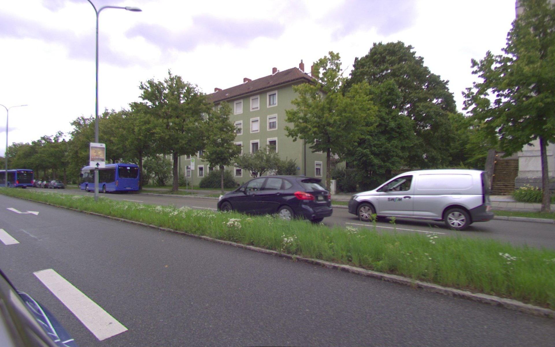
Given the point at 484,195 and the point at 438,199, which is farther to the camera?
the point at 438,199

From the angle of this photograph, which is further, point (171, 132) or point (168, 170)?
point (168, 170)

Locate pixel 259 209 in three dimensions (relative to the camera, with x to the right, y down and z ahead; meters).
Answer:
(-0.44, 1.14, 9.05)

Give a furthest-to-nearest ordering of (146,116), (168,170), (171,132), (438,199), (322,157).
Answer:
1. (168,170)
2. (322,157)
3. (171,132)
4. (146,116)
5. (438,199)

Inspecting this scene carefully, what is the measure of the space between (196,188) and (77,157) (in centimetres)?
2019

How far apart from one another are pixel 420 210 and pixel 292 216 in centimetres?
412

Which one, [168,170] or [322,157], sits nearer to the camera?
[322,157]

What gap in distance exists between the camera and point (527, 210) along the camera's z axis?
24.8ft

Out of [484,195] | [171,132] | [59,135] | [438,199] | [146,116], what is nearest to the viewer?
[484,195]

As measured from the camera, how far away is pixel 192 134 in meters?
33.2

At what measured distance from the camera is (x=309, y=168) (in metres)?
34.7

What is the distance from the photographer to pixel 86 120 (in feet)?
152

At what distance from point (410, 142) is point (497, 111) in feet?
34.1

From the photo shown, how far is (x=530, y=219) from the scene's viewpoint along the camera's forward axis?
749 centimetres

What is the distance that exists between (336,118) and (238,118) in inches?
1076

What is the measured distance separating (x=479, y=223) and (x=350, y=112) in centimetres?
860

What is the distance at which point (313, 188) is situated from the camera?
9278 millimetres

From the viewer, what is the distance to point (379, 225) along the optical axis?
31.1 feet

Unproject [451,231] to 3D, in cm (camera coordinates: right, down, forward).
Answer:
(515, 165, 830)

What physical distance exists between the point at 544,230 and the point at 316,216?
23.3ft

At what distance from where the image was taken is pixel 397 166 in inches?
847

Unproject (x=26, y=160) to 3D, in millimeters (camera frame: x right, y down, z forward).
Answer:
(-55026, -2505, 64334)

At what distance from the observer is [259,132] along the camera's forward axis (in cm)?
3804
